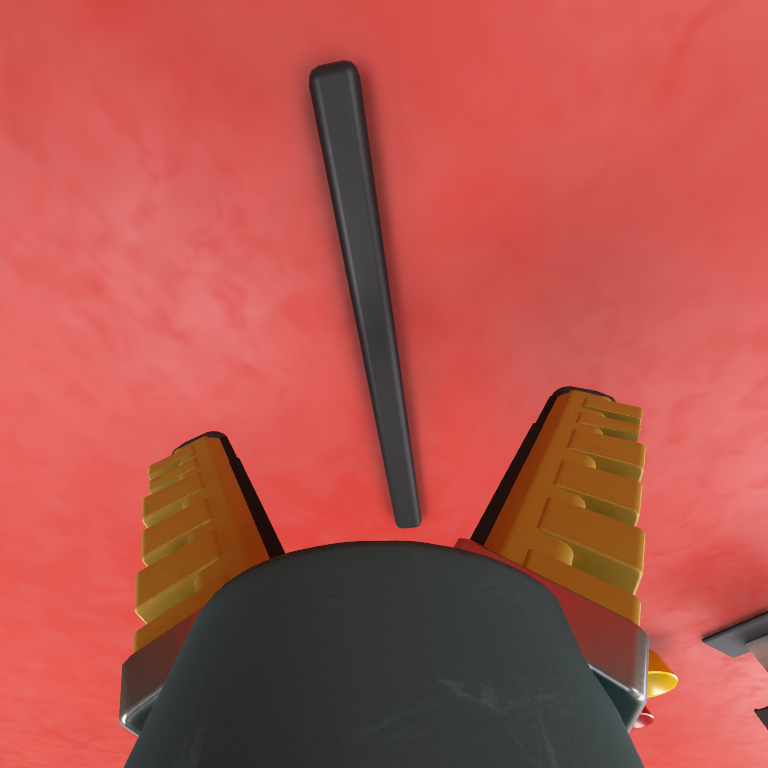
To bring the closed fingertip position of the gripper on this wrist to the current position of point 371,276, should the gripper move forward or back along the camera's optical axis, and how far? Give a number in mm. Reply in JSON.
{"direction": "forward", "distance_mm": 42}

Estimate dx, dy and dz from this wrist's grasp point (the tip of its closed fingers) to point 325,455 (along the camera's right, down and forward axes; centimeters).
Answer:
(-4.4, 3.0, 11.3)

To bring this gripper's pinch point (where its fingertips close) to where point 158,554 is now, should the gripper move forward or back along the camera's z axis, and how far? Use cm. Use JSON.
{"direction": "back", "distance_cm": 4.7}

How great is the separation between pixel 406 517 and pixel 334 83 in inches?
10.06

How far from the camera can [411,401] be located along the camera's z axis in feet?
0.677

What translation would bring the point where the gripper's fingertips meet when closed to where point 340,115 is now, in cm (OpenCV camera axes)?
(-1.9, -13.4, 1.3)

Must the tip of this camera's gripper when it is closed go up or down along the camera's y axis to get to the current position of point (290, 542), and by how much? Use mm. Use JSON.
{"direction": "down", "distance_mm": 119}

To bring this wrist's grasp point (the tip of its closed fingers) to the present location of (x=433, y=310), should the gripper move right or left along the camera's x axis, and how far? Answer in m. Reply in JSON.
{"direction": "right", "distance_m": 0.027}

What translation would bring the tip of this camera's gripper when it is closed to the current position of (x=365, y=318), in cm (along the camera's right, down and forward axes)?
(-1.1, -5.8, 5.2)

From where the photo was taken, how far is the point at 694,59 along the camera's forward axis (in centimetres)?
12.8

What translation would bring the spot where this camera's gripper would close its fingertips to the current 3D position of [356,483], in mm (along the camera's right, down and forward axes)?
(-23, 55, 125)

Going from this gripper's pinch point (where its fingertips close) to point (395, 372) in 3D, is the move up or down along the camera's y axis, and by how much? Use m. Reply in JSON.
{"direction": "up", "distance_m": 0.029}

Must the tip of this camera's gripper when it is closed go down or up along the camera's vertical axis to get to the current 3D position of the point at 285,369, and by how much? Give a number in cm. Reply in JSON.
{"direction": "up", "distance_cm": 3.2}

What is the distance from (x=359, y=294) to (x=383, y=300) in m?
0.013

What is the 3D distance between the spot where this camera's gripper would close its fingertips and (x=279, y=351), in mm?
108

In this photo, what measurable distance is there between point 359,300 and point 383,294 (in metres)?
0.013

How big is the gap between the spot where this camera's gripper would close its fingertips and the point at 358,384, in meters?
0.089

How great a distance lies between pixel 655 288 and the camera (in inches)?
6.71

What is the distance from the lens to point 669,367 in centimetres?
19.2

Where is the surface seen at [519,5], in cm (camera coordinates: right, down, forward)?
(5.3, -14.8, 12.2)
